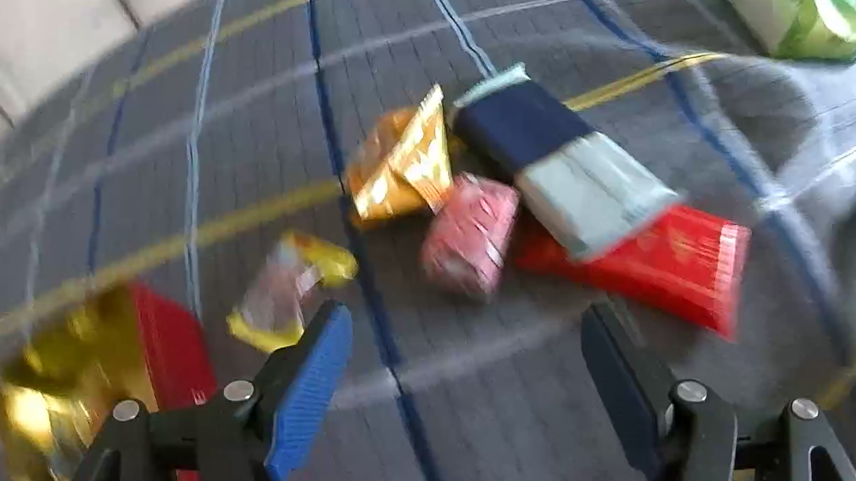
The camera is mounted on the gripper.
How far does the red snack packet at (466, 241) extend at its longest, in m? -> 0.051 m.
Planning a pinch grasp: is the red snack packet at (466, 241) narrower than the 0.061 m finger gap? Answer yes or no. -> Yes.
